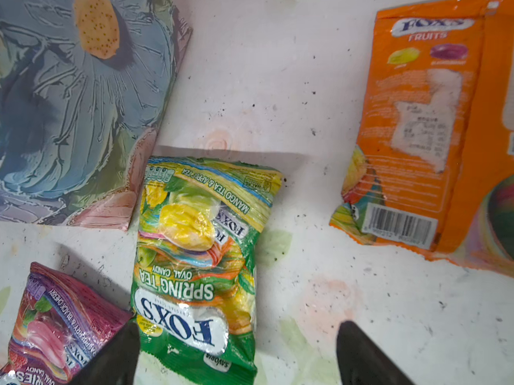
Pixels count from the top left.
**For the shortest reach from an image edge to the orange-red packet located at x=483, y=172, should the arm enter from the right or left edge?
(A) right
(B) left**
(A) right

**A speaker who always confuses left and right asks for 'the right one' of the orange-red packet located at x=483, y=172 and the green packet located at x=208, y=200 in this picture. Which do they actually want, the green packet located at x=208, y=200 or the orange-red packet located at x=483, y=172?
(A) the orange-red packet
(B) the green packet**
(B) the green packet

